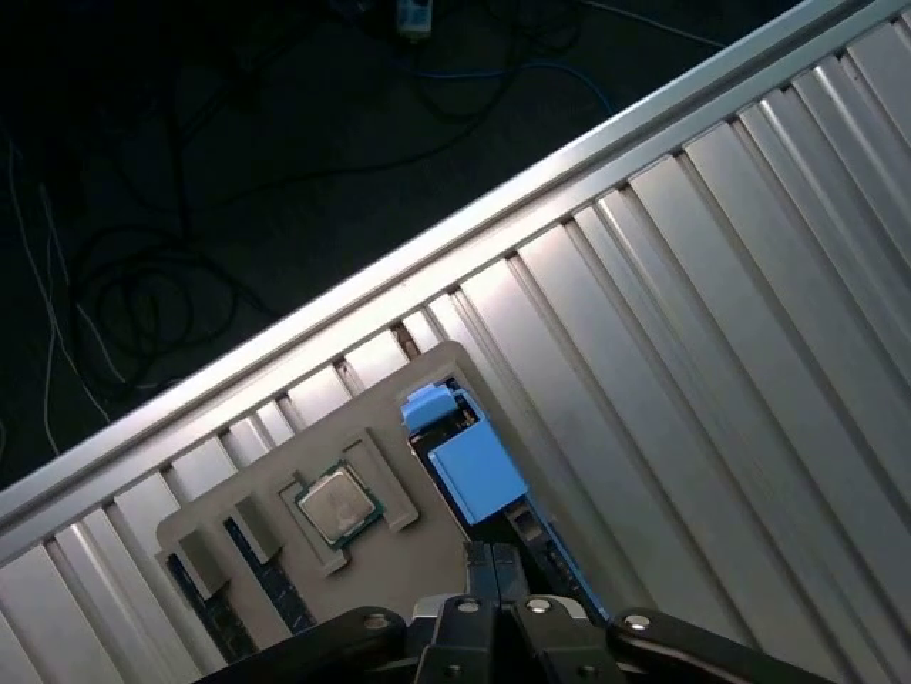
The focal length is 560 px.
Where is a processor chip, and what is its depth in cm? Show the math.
Location: (336, 505)
Opposite edges: (317, 479), (360, 531)
Size in pixels = √((360 − 317)² + (531 − 479)²) = 67 px
True size ≈ 3.7 cm
Depth = focal length × true size ÷ size in pixels = 560 × 3.7 ÷ 67 = 30.9 cm
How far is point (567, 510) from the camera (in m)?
0.329
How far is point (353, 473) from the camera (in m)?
0.312
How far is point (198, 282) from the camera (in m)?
1.158
